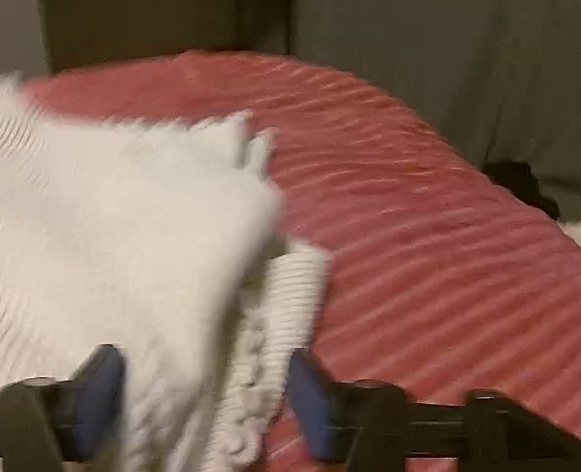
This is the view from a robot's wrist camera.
the surface at [78, 12] z-depth ... 145cm
the surface at [123, 56] z-depth ... 162cm
the surface at [275, 404] z-depth ... 15cm
the surface at [34, 456] z-depth ... 7cm
the surface at [291, 79] z-depth ... 41cm
